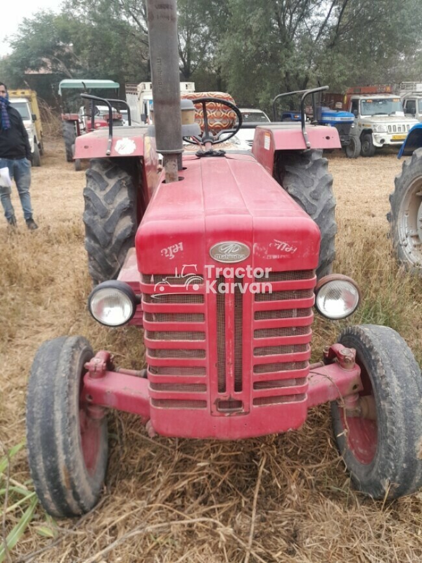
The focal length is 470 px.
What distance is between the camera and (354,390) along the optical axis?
2.10 m

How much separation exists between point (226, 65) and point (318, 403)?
1580 cm

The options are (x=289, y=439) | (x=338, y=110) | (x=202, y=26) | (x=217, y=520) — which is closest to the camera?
(x=217, y=520)

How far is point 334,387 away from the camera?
2029 mm

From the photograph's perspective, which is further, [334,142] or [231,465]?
[334,142]

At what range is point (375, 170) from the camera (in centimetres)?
1168

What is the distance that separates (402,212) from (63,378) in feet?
11.3

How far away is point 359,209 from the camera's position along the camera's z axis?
7.12 m

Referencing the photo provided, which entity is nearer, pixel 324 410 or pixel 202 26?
pixel 324 410

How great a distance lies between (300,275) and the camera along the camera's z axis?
5.74 feet

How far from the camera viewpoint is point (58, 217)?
22.5ft

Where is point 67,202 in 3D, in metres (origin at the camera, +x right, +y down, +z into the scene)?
(-2.51, -1.39, 8.21)

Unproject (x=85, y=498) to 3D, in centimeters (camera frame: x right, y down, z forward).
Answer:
(-53, 91, 197)

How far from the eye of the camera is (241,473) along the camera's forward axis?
86.7 inches

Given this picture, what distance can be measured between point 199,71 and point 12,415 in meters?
20.5

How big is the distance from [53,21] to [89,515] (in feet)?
83.2

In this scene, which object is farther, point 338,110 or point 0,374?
point 338,110

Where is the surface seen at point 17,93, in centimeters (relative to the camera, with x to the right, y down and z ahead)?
(-574, -558, 1388)

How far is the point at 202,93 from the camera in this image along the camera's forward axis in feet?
15.8

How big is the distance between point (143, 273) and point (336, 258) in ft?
9.04

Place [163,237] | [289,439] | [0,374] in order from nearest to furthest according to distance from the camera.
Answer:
[163,237] < [289,439] < [0,374]

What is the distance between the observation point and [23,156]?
5.98 metres

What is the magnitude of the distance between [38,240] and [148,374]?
3852mm
